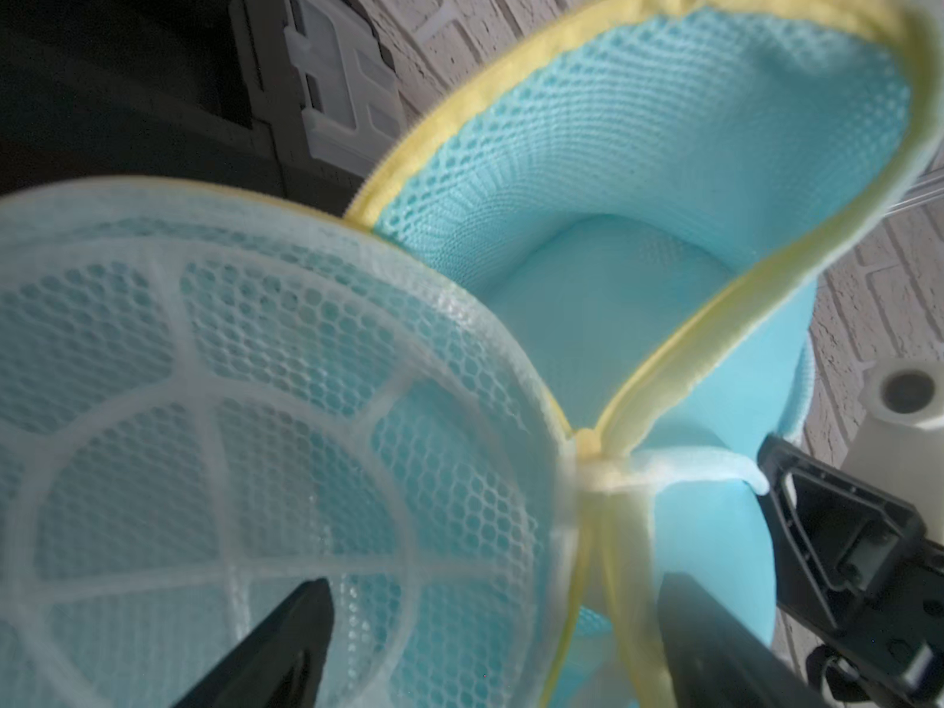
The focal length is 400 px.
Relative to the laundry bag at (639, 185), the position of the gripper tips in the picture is lower.
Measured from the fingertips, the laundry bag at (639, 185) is 103 millimetres away.
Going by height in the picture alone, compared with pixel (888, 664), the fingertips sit higher.
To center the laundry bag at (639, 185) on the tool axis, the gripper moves 38 millimetres right and 80 millimetres up.
